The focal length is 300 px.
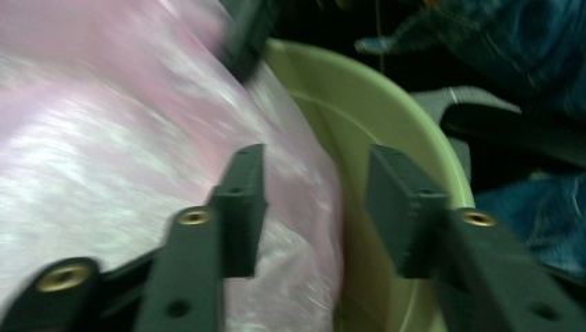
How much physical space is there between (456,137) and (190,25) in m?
0.424

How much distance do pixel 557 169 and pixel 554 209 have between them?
0.193 meters

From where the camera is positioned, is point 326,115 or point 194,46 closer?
point 194,46

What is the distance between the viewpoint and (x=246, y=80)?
0.475ft

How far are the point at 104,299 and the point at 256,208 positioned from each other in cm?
4.0

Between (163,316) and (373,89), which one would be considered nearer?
(163,316)

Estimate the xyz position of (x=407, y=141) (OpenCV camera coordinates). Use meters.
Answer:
(0.055, -0.012, 0.145)

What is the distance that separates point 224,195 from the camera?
0.077 m

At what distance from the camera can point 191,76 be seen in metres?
0.140

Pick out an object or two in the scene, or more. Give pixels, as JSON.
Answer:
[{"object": "bag", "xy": [102, 139]}]

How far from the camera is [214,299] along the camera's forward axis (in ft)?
0.163

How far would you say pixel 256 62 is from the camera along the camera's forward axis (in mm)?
146

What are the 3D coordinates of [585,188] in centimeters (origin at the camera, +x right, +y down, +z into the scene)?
(24.1, 1.9, 24.6)

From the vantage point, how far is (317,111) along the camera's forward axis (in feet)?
0.648

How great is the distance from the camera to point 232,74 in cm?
13.8

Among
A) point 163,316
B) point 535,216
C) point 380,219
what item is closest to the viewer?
point 163,316

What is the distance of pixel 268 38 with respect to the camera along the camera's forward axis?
143mm
